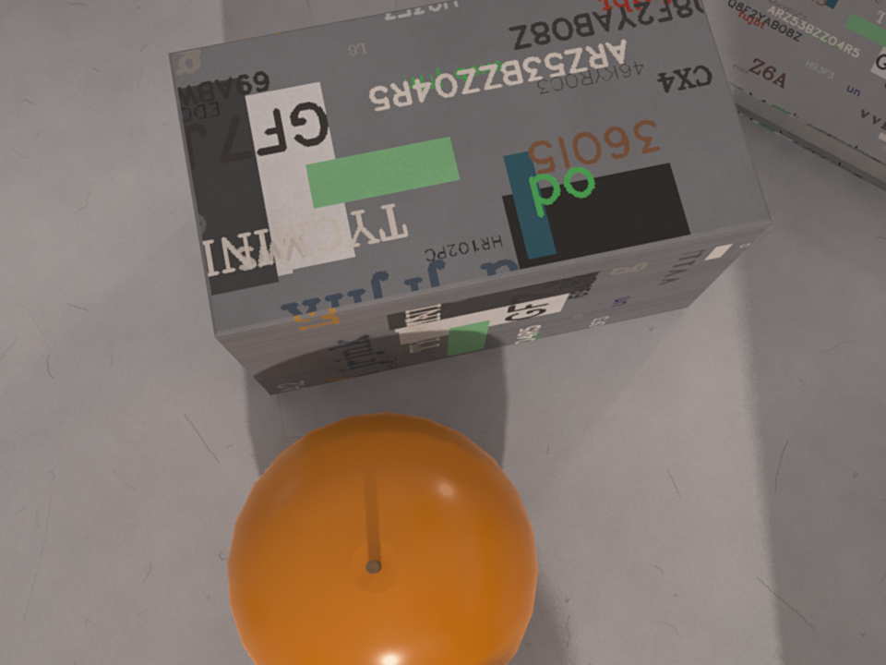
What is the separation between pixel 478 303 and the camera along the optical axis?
212mm

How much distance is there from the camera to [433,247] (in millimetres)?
196

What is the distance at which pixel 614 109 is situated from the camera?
204mm

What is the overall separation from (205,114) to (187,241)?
0.073 meters

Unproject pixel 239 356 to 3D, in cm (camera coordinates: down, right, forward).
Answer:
(0.6, -4.6, 21.2)

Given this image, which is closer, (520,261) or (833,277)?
(520,261)

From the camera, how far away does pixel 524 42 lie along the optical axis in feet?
0.683

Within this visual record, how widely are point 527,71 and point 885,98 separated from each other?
0.125 meters

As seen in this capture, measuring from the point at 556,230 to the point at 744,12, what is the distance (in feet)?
0.407

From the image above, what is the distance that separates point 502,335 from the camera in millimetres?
249

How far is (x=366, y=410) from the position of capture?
25.9cm

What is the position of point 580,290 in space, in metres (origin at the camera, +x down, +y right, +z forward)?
(-0.010, 0.032, 0.220)

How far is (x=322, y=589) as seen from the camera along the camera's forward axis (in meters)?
0.186

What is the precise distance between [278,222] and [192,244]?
81mm

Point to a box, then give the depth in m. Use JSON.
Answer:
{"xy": [460, 179], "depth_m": 0.200}

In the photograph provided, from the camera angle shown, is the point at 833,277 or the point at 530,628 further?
the point at 833,277

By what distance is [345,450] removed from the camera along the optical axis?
0.655 ft

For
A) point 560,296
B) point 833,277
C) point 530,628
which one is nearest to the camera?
point 560,296
